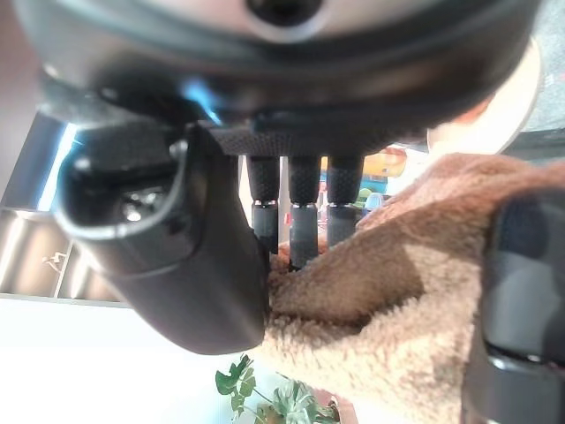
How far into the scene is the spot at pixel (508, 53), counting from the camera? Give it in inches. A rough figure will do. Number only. 2
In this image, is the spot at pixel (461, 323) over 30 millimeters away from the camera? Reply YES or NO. YES
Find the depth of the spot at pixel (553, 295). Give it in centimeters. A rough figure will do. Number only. 5
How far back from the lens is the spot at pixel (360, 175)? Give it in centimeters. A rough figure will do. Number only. 13
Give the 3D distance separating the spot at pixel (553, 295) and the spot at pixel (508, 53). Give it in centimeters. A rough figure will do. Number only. 5
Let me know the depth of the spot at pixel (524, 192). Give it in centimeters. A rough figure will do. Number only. 5
